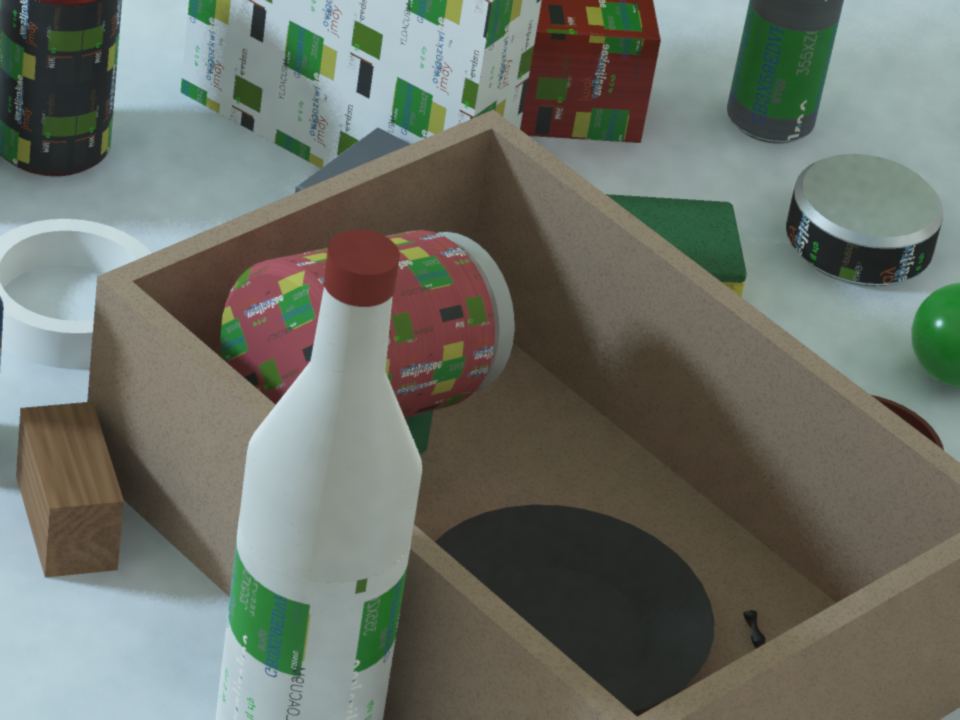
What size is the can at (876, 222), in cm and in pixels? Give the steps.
Physical size ≈ 8.3 cm
Endpoints: (791, 201), (937, 238)
Size in pixels = √((937 - 791)² + (238 - 201)²) = 151 px
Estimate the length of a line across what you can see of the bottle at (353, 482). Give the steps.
Physical size ≈ 7.5 cm
Endpoints: (245, 469), (418, 490)
Size in pixels = √((418 - 245)² + (490 - 469)²) = 174 px
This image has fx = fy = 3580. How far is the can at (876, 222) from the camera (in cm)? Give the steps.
Depth = focal length × physical size / size in pixels = 3580 × 8.3 / 151 = 196.8 cm
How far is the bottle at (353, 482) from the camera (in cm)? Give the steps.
Depth = focal length × physical size / size in pixels = 3580 × 7.5 / 174 = 154.3 cm
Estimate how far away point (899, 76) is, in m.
2.17
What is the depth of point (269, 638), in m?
1.57
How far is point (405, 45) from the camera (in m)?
1.93
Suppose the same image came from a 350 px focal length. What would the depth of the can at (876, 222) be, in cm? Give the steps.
Depth = focal length × physical size / size in pixels = 350 × 8.3 / 151 = 19.2 cm
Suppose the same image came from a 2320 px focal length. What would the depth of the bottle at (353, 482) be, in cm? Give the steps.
Depth = focal length × physical size / size in pixels = 2320 × 7.5 / 174 = 100.0 cm
